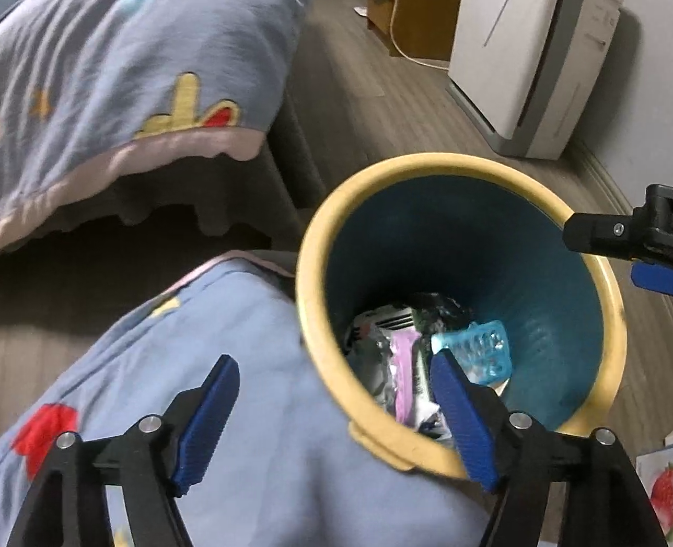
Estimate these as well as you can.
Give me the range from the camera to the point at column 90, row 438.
15.9 centimeters.
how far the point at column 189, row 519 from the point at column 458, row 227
Around 33.9 centimeters.
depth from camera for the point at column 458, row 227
Estimated at 30.9 centimeters.
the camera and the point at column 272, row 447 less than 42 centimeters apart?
Yes.
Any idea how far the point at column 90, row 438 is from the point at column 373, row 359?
It comes to 27.5 centimeters.
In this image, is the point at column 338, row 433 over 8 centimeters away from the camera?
Yes.
